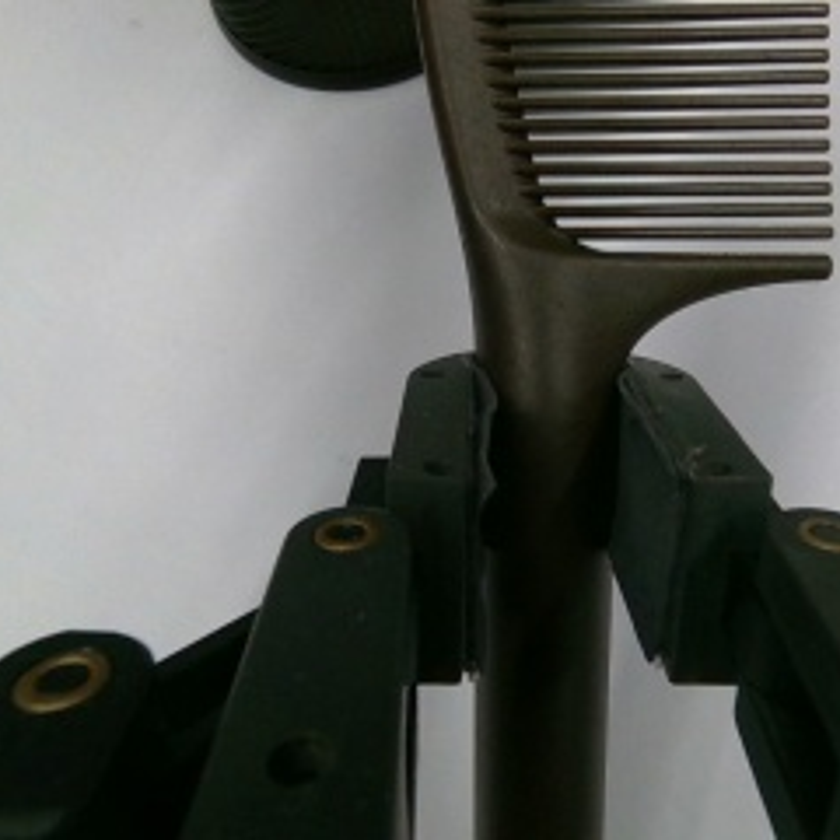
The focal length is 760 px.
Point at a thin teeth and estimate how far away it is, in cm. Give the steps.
Pixel: (635, 99)
Opposite edges: (498, 122), (827, 122)
Size in pixels = 827 - 498 = 329 px
Physical size ≈ 4.1 cm
Depth = focal length · physical size / size in pixels = 760 · 4.1 / 329 = 9.5 cm
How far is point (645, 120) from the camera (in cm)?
9.5
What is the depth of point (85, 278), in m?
0.185
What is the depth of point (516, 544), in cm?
9.6
